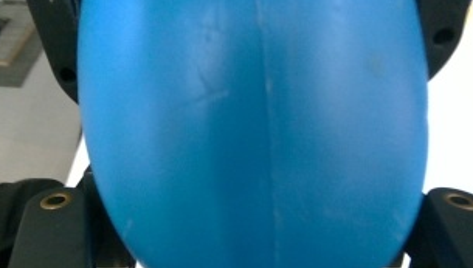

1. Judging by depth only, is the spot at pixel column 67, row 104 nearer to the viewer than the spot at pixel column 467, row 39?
no
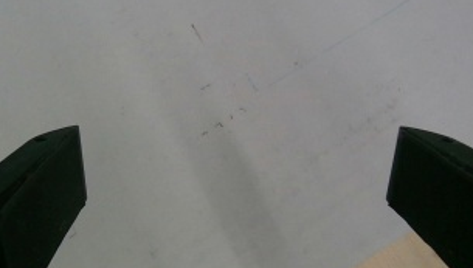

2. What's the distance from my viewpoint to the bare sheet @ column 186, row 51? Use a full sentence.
From the viewpoint of this photo, the bare sheet @ column 186, row 51 is 22.5 centimeters away.
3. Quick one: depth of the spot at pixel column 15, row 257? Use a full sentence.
The distance from the camera to the spot at pixel column 15, row 257 is 6.1 centimeters.
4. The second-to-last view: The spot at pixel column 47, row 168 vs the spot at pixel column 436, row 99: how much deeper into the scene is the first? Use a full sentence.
How much farther the spot at pixel column 47, row 168 is than the spot at pixel column 436, row 99 from the camera: 63.7 centimeters.
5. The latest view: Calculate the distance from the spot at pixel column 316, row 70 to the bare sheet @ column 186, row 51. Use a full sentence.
The spot at pixel column 316, row 70 and the bare sheet @ column 186, row 51 sit about 8.7 centimeters from each other.
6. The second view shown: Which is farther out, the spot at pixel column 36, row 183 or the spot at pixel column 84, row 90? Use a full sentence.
Of the spot at pixel column 36, row 183 and the spot at pixel column 84, row 90, the more distant from the viewpoint is the spot at pixel column 84, row 90.
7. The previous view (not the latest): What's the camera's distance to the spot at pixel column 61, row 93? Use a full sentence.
The spot at pixel column 61, row 93 appears at a camera distance of 124.1 centimeters.
